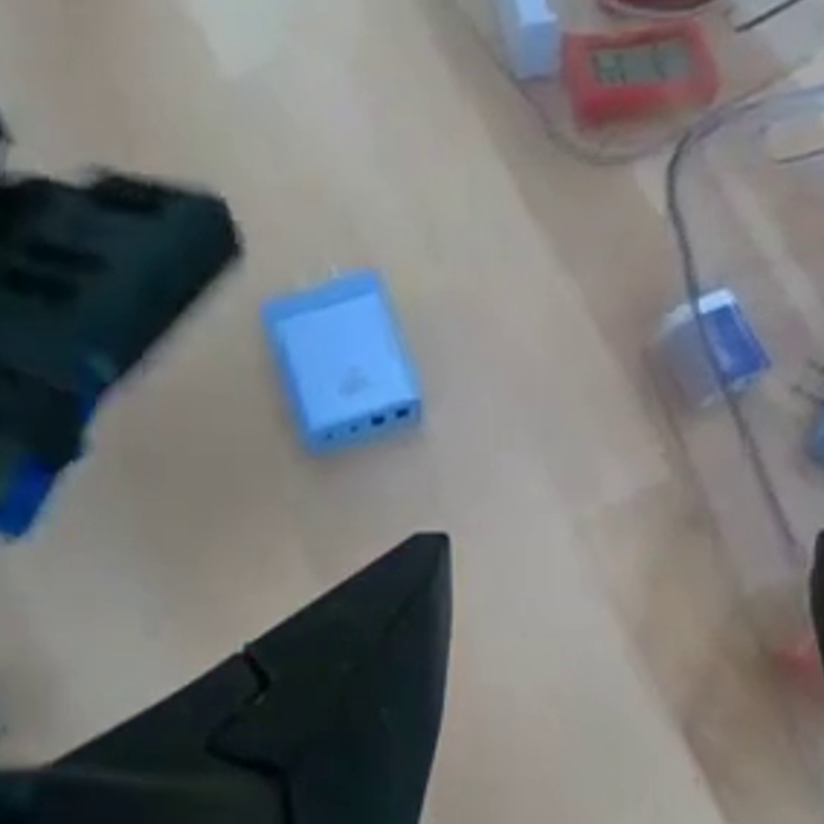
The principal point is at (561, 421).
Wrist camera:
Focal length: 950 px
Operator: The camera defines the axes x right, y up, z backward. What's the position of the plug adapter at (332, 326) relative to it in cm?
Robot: -8.3, 3.2, -35.1
